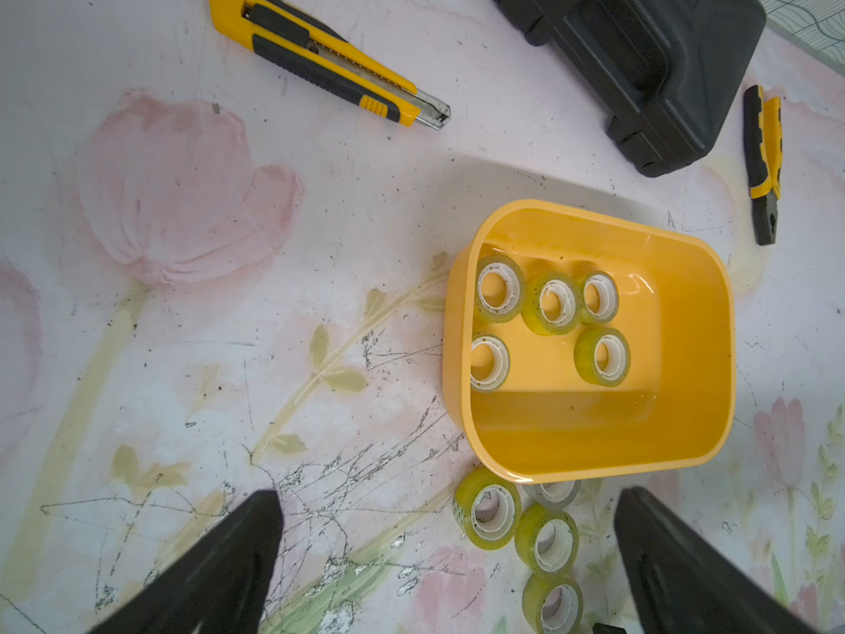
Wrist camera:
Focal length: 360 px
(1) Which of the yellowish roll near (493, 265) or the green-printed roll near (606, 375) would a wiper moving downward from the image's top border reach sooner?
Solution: The yellowish roll
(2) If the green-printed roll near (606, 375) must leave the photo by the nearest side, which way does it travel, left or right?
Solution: Right
